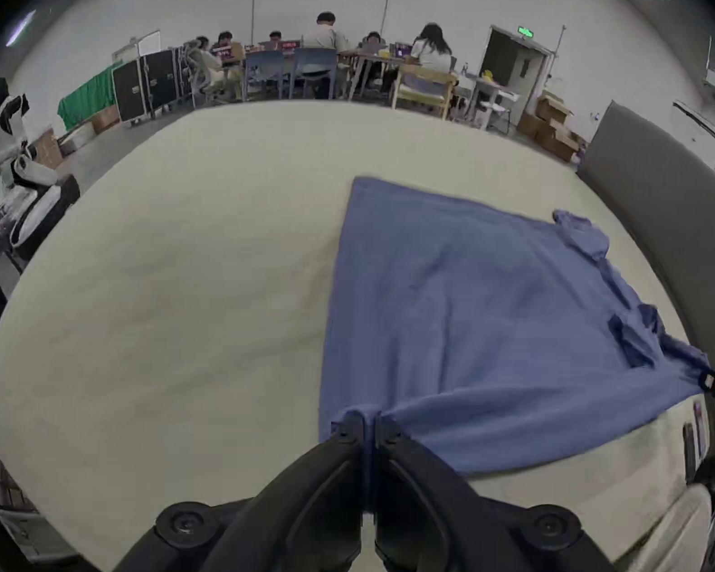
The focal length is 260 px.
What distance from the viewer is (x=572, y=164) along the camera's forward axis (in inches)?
140.28

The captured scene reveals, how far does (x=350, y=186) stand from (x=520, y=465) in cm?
47.4

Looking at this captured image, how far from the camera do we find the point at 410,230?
1.180 feet

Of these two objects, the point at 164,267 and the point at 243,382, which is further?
the point at 164,267

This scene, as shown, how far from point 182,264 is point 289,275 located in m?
0.157

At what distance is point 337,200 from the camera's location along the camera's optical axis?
41.0 cm

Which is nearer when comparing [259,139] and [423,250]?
[423,250]

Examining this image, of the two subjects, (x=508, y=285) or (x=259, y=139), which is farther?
(x=259, y=139)

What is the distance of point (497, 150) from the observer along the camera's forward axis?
2.617ft

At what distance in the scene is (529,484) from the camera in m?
0.162

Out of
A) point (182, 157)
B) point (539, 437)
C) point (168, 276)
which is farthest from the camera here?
point (182, 157)

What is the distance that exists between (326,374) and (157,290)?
246mm

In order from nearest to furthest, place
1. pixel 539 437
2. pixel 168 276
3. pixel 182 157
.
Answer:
pixel 539 437 → pixel 168 276 → pixel 182 157

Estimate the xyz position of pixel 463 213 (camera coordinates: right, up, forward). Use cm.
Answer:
(18.0, 12.8, 41.1)

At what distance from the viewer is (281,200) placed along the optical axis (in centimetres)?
40.0

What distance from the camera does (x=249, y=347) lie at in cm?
23.6

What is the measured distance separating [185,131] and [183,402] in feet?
3.183

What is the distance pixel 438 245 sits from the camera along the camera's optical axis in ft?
1.126

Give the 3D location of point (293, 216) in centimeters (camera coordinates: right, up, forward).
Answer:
(-9.7, 10.4, 37.3)

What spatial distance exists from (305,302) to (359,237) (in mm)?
124

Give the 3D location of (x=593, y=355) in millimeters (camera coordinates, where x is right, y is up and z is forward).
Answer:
(276, -74, 208)

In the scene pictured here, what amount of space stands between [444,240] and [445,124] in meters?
0.891

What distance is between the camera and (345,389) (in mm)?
218
